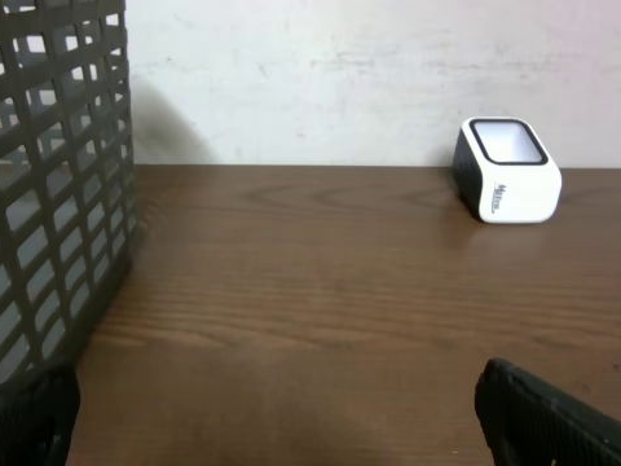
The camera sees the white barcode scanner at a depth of 0.448 m.
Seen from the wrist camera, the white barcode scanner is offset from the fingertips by 0.248 m to the right.
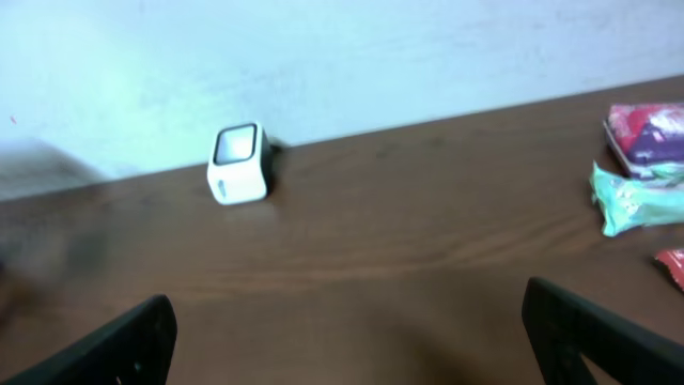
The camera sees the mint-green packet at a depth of 0.343 m.
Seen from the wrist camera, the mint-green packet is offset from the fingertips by 0.297 m to the right.
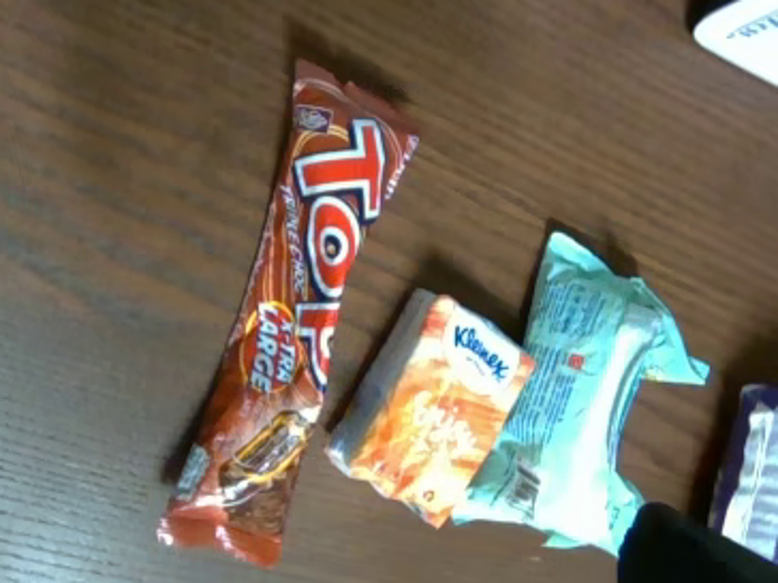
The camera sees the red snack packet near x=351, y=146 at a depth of 0.226 m.
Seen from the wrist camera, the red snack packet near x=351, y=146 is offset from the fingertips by 0.021 m to the right.
